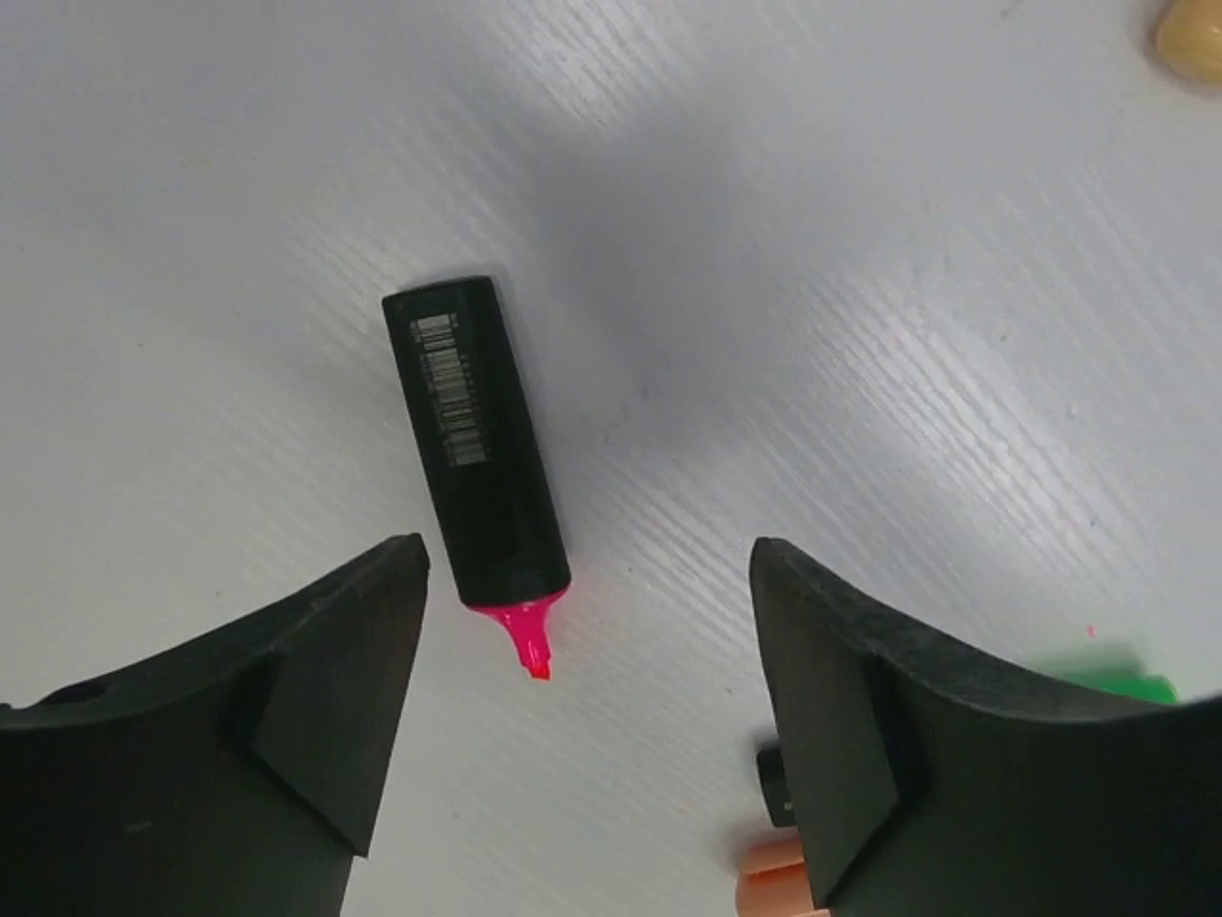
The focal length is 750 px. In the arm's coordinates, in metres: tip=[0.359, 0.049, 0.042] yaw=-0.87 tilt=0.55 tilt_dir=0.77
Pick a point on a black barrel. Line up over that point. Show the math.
Black barrel: at (476, 447)
Spot straight below the gripper: (597, 495)
Offset right in the picture: about -0.025 m
Offset up in the picture: about 0.016 m
Picture right, in the arm's axes = (cos(yaw), sin(yaw)) = (cos(-0.87), sin(-0.87)) = (0.645, -0.764)
Picture up, in the arm's axes = (-sin(yaw), cos(yaw)) = (0.764, 0.645)
Move = offset right * picture right + offset up * picture up = -0.025 * (0.645, -0.764) + 0.016 * (0.764, 0.645) = (-0.004, 0.029) m
Goal = tip + move = (0.359, 0.049) + (-0.004, 0.029) = (0.355, 0.078) m
Length of the move = sqrt((-0.004)^2 + 0.029^2) = 0.029 m
Lined up before the move (within 0.02 m)? 0.029 >= 0.02, so no
